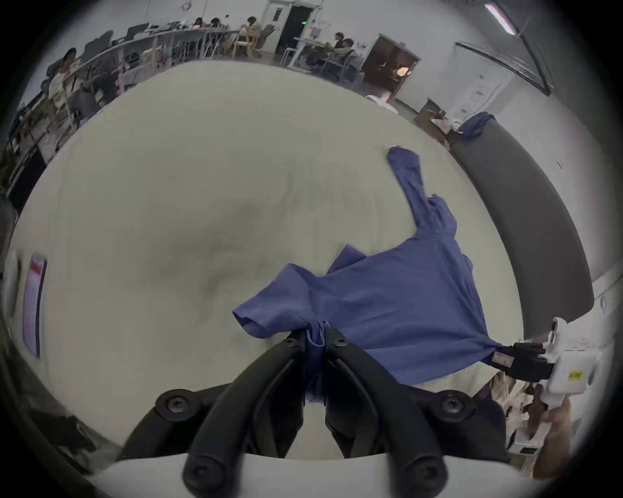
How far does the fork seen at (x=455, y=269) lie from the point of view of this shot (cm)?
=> Not in frame.
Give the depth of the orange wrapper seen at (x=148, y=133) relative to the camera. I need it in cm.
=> Can't see any orange wrapper.
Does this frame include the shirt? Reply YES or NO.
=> YES.
